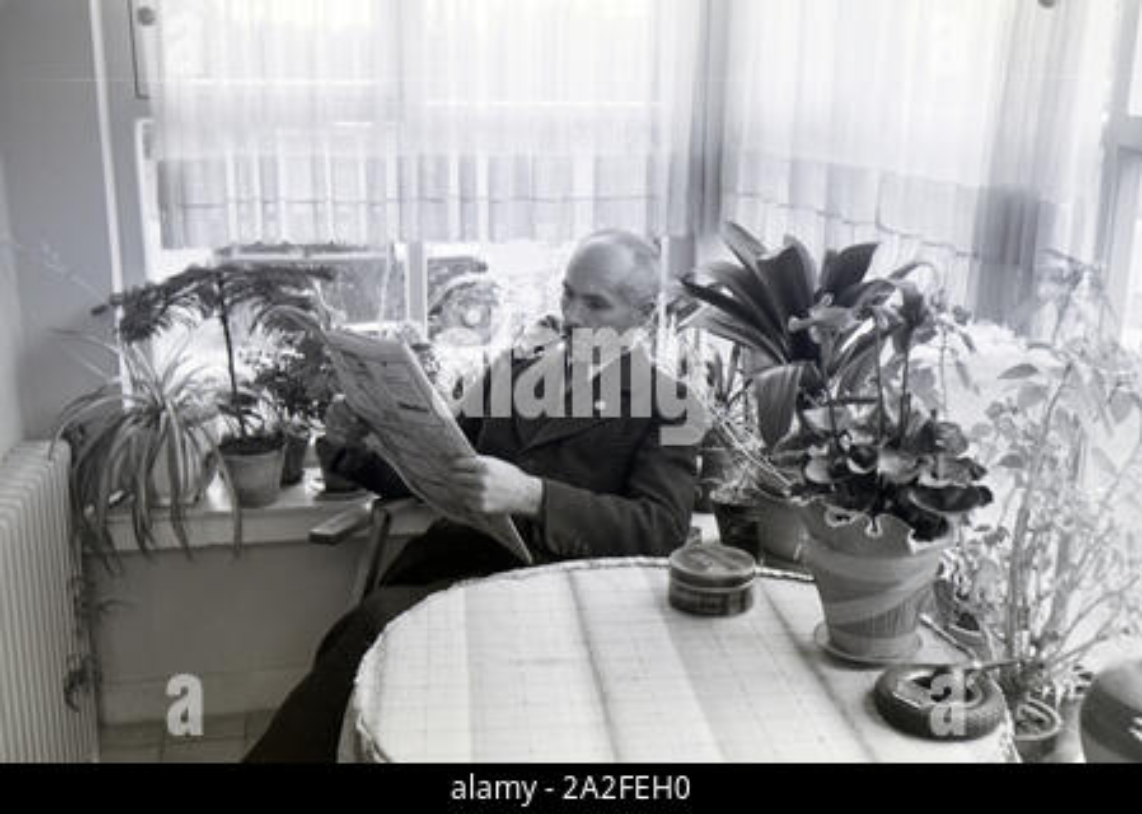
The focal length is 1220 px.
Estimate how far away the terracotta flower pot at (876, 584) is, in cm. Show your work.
Edge pixels: (879, 515), (879, 665)
True size ~ 19.4 cm
Apparent size = 665 - 515 = 150 px
Distance from the camera = focal length * true size / apparent size = 1220 * 19.4 / 150 = 157.8 cm
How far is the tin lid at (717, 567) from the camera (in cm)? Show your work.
Edge pixels: (668, 565), (756, 565)
True size ~ 12.8 cm
Apparent size = 756 - 668 = 88 px
Distance from the camera = focal length * true size / apparent size = 1220 * 12.8 / 88 = 177.5 cm
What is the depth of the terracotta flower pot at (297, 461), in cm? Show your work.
Edge pixels: (298, 429), (292, 486)
True size ~ 14.1 cm
Apparent size = sqrt((298 - 292)**2 + (486 - 429)**2) = 57 px
Distance from the camera = focal length * true size / apparent size = 1220 * 14.1 / 57 = 301.8 cm
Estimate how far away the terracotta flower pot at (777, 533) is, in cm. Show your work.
Edge pixels: (778, 497), (786, 564)
True size ~ 13.0 cm
Apparent size = sqrt((786 - 778)**2 + (564 - 497)**2) = 67 px
Distance from the camera = focal length * true size / apparent size = 1220 * 13.0 / 67 = 236.7 cm
